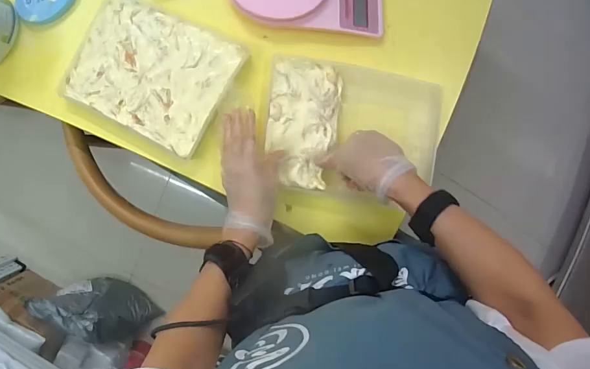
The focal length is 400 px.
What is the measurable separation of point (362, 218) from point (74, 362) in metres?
1.06

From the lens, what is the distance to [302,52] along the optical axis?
538 mm

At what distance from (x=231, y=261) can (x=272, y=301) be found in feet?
0.22

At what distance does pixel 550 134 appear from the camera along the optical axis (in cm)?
132.7

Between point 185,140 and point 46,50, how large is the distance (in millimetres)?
309

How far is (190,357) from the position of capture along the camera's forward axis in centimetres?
37.1

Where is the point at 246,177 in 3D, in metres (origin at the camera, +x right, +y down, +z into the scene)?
(-0.058, -0.008, 0.480)

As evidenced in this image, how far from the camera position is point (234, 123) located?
1.665ft

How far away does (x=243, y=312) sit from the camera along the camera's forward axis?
1.289 feet

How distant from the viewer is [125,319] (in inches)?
46.17

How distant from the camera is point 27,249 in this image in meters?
1.36

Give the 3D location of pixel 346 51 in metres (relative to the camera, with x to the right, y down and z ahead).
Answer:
(0.079, -0.188, 0.539)

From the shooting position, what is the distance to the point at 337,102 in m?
0.54

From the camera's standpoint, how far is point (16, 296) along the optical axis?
1099 mm

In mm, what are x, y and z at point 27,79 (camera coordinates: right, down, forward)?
(-438, -202, 554)
